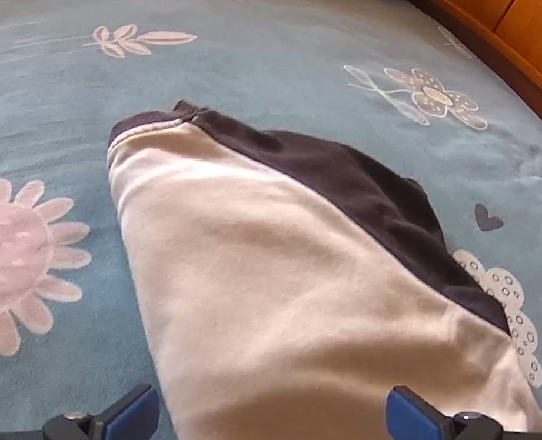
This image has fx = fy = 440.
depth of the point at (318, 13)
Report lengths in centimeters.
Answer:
It's roughly 65.5cm from the lens.
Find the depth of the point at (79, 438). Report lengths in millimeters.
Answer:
78mm.
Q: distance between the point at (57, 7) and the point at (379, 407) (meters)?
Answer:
Looks like 0.556m.
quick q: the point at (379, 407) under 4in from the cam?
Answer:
No
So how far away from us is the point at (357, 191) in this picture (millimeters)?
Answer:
Around 306mm.
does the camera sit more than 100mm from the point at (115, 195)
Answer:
Yes
